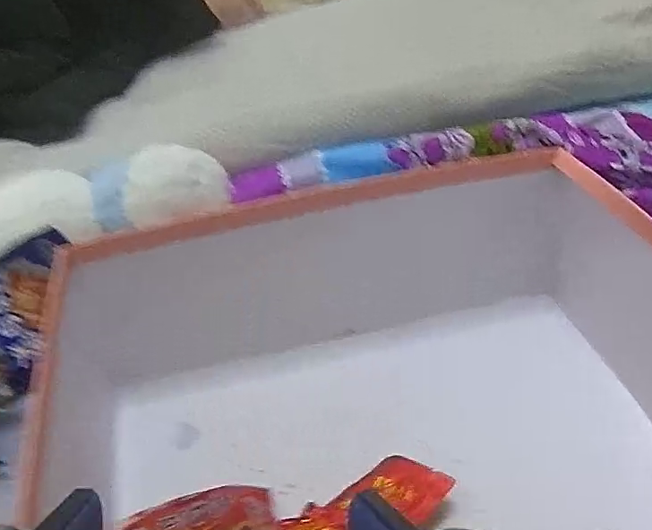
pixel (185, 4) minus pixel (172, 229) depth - 0.490m.
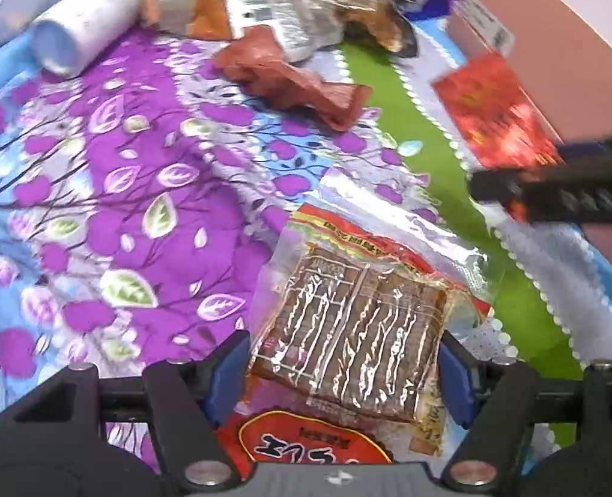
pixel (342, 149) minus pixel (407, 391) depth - 0.170m.
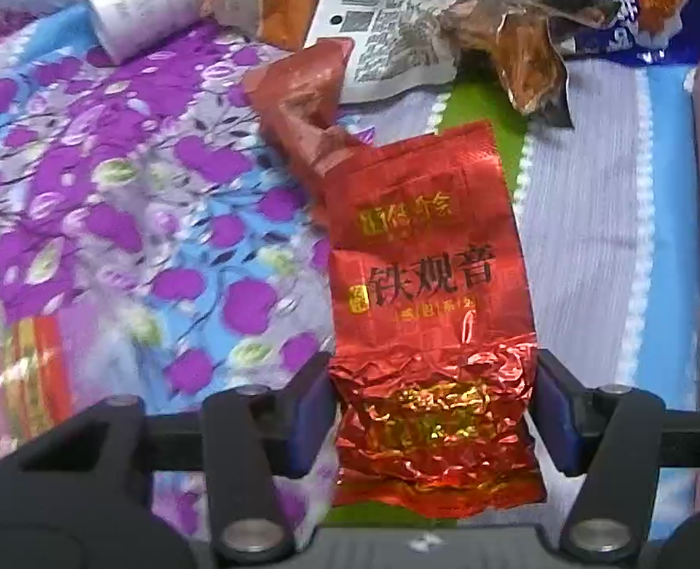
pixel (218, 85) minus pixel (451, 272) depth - 0.188m.
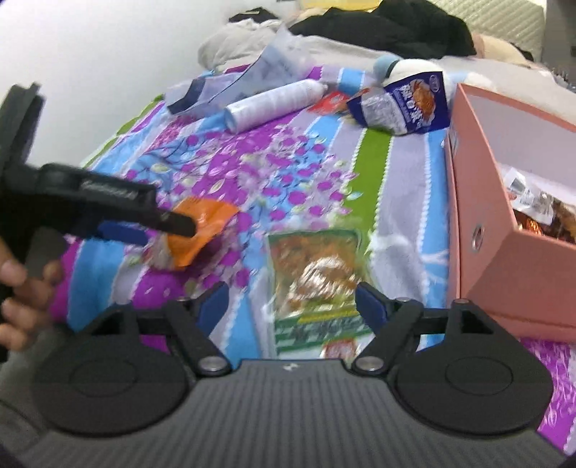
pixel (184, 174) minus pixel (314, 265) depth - 0.137m.
